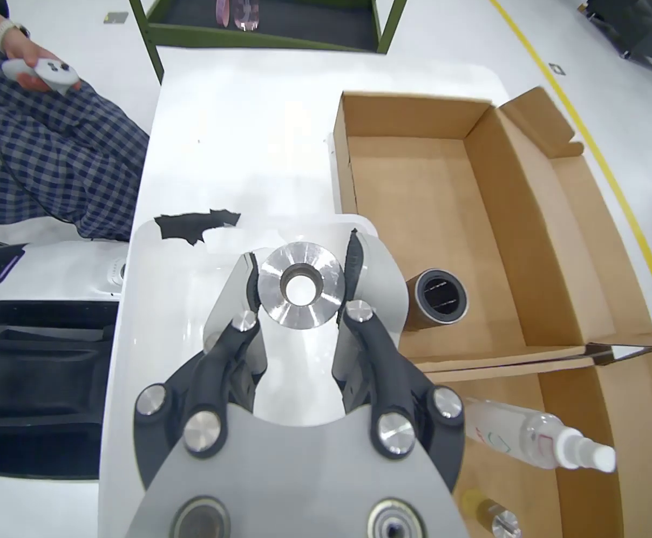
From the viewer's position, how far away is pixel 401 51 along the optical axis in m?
1.429

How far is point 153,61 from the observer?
64.7 cm

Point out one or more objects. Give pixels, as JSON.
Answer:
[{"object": "clear tray", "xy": [157, 283]}, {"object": "steel ring", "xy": [273, 304]}]

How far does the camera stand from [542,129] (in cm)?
37.8

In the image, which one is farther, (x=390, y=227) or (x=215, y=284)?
(x=390, y=227)

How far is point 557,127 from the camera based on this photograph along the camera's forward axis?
378 millimetres

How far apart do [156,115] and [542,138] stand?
59.4cm

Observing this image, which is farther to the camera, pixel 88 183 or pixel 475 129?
pixel 88 183

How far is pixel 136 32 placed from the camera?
1142 millimetres

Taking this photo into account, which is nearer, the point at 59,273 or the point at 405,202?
the point at 405,202

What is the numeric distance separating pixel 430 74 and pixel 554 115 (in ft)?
0.686

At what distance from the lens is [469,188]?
366 millimetres

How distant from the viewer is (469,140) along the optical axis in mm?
380

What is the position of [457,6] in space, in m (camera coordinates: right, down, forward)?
(1.017, -2.004, 1.765)

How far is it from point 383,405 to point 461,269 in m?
0.304

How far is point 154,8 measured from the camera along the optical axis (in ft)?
1.946

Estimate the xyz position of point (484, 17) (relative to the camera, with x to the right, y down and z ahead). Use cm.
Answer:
(123.2, -192.3, 177.7)

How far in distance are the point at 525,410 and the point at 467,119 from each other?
1.182 ft
